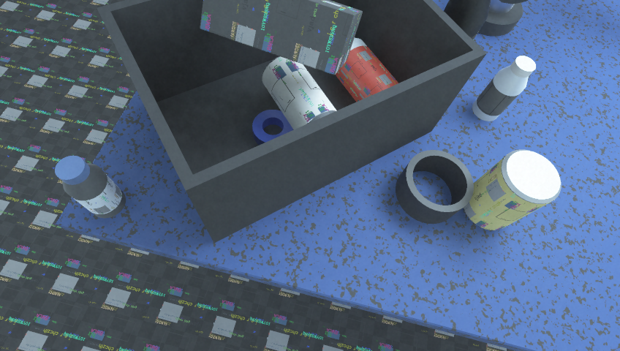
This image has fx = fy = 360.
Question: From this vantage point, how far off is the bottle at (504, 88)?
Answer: Roughly 53.7 centimetres from the viewpoint.

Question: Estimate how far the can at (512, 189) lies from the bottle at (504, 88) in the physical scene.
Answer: Somewhere around 19.5 centimetres.

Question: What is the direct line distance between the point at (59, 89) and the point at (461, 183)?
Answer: About 148.7 centimetres.

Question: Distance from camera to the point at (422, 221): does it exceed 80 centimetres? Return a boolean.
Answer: False

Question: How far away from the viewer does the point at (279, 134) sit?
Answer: Estimated at 52.7 centimetres.

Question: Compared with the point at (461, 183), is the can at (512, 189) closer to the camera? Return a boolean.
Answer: True

